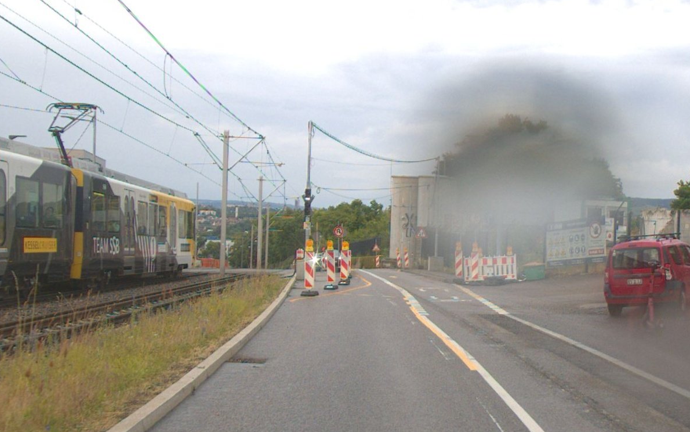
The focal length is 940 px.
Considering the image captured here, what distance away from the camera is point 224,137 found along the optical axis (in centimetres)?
5105

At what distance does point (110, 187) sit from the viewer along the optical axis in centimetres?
3003

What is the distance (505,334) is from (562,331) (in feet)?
3.50

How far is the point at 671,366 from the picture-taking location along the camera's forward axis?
1216 cm

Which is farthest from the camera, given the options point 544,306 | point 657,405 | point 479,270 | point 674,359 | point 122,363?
point 479,270

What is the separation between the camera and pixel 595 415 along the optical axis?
28.9 ft

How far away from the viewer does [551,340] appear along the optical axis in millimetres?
15796

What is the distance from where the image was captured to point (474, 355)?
44.9 ft

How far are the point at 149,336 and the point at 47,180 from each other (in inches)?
448

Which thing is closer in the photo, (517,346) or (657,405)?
(657,405)

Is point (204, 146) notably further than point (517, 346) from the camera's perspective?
Yes

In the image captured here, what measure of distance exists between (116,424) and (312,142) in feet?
114

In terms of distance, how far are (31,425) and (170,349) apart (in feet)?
17.7

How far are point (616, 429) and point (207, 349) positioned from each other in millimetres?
6841

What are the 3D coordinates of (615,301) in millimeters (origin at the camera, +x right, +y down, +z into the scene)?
(6002, 1795, 20354)

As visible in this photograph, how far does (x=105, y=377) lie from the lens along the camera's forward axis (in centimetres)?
910

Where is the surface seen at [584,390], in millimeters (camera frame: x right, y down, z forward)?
(2677, 1861, 10257)

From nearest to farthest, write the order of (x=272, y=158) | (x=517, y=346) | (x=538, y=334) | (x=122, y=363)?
1. (x=122, y=363)
2. (x=517, y=346)
3. (x=538, y=334)
4. (x=272, y=158)

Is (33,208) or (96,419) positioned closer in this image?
(96,419)

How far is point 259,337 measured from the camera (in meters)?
16.4

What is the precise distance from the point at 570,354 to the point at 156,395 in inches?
275

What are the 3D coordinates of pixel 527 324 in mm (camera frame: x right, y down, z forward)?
(3701, 2091, 18675)

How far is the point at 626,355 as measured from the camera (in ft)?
43.7
